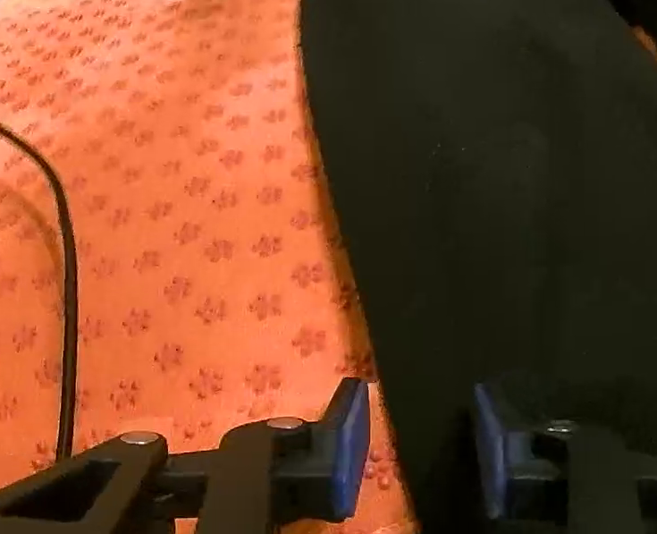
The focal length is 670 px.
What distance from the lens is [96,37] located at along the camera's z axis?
1.263ft

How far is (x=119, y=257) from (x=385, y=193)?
10.0 centimetres

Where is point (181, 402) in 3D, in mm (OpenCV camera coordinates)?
(-44, 40, 189)

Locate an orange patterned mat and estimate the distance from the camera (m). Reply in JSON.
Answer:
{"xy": [128, 190], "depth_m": 0.265}

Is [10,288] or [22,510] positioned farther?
[10,288]

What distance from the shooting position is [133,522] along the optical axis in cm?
7.6

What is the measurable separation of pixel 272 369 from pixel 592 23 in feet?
0.733

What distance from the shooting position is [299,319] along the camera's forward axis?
207 millimetres

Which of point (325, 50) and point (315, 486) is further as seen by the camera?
point (325, 50)

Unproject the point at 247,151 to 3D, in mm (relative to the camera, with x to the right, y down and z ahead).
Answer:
(-35, -48, 275)

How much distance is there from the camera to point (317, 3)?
348 millimetres

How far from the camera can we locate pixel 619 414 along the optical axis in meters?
0.151

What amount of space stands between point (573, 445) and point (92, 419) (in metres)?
0.146

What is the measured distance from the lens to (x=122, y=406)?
19.0 centimetres

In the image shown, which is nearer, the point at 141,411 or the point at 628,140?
the point at 141,411

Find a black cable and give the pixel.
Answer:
(62, 207)

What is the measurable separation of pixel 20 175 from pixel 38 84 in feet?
0.306

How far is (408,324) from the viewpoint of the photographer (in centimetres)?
19.0

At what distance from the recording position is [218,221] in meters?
0.245
